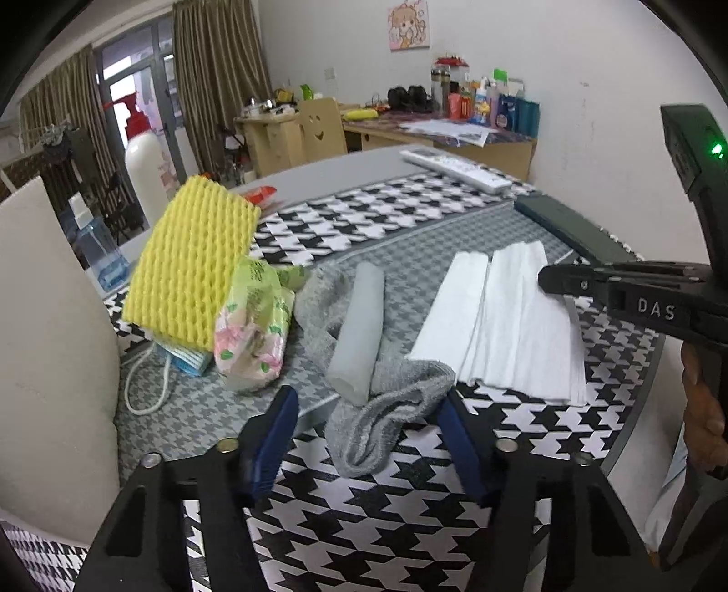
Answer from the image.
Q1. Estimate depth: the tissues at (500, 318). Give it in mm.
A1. I'd estimate 161 millimeters.

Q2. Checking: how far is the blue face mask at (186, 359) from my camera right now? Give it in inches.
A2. Maybe 5.6 inches.

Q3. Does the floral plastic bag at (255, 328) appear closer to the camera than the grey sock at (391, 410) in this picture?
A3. no

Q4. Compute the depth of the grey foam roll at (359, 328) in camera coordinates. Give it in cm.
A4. 13.6 centimeters.

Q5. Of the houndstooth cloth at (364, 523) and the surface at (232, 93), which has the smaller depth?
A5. The houndstooth cloth at (364, 523), by the look of it.

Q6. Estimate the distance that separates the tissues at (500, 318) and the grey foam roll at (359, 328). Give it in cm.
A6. Estimated: 9.0 centimeters.

